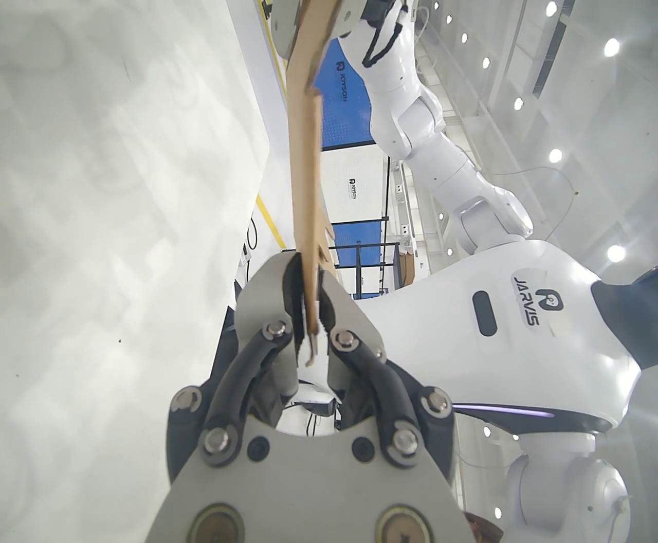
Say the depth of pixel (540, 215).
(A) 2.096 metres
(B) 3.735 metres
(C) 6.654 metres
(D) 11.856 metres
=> B
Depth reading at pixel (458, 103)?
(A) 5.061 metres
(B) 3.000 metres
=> A
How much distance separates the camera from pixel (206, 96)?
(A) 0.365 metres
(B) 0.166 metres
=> A
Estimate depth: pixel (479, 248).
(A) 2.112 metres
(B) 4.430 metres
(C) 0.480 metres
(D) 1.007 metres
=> C
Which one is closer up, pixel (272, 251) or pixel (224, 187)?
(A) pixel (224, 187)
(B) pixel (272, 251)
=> A
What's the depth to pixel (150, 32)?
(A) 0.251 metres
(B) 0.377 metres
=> A
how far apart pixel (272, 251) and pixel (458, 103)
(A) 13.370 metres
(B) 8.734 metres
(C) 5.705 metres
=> C
